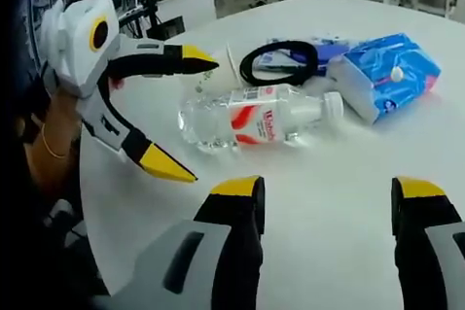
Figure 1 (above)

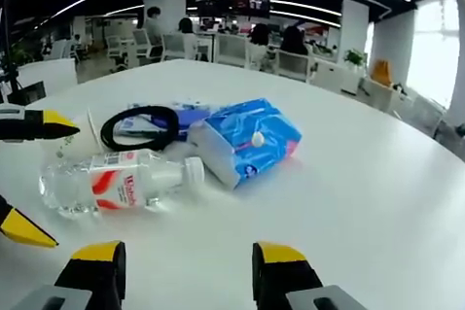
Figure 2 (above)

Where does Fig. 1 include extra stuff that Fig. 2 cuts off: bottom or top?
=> Bottom.
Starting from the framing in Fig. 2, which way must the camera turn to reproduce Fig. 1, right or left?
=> Left.
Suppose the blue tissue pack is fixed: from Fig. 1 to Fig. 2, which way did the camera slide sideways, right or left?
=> Right.
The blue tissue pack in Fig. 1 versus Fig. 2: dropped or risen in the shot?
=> Risen.
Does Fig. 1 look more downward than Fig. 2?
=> Yes.
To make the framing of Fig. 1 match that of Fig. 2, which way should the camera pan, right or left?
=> Right.
